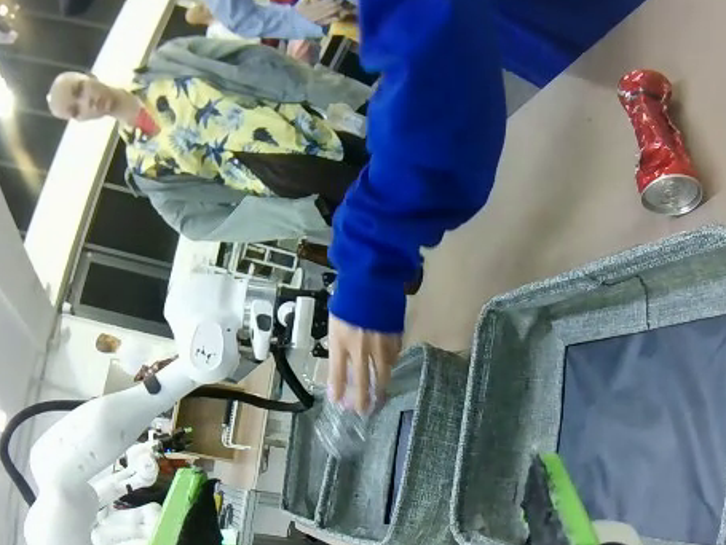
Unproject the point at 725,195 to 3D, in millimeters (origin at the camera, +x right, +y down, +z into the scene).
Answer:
(277, -64, 382)

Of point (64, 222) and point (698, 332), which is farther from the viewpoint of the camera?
point (64, 222)

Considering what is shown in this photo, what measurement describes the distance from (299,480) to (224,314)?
0.398m

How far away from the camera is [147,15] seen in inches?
198.88

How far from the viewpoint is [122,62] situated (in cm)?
501.6

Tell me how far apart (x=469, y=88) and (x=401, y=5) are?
0.327ft

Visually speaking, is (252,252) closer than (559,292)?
No

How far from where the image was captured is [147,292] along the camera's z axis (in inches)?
229.72

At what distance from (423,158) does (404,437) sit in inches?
16.86

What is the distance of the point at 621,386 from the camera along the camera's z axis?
1.431ft

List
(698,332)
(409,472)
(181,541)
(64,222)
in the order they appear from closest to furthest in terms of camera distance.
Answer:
(181,541)
(698,332)
(409,472)
(64,222)

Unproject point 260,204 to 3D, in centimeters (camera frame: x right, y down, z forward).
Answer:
(-28.6, -19.3, 160.5)

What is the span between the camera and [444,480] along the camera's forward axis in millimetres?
532

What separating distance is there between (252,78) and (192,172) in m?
0.315

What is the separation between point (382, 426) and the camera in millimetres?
824

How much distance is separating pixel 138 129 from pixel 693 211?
4.866 ft

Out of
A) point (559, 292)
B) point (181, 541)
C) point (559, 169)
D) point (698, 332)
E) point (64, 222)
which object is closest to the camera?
point (181, 541)

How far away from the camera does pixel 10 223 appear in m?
3.908

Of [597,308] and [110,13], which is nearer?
[597,308]

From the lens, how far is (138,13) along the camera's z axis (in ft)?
16.501

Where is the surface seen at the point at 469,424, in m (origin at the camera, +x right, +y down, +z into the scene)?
(0.096, 0.135, 0.500)

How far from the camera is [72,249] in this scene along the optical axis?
18.535 feet

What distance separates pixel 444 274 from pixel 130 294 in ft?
18.406
